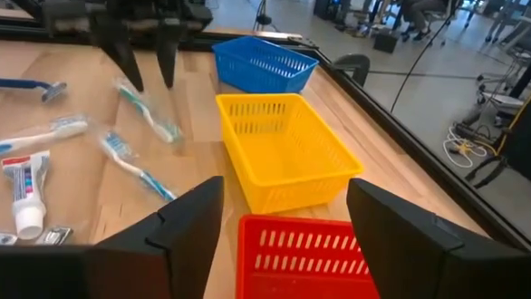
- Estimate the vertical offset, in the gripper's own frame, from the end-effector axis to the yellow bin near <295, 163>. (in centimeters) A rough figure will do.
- 10 centimeters down
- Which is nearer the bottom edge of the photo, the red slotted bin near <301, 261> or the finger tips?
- the red slotted bin near <301, 261>
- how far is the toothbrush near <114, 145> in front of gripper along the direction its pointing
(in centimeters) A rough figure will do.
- 20 centimeters
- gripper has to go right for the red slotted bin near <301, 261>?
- yes
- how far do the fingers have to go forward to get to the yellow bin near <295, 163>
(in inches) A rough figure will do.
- 9 inches
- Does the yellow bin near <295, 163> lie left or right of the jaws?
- right
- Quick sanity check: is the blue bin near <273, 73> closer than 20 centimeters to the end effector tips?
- no
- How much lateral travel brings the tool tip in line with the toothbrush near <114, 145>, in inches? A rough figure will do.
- 7 inches to the left
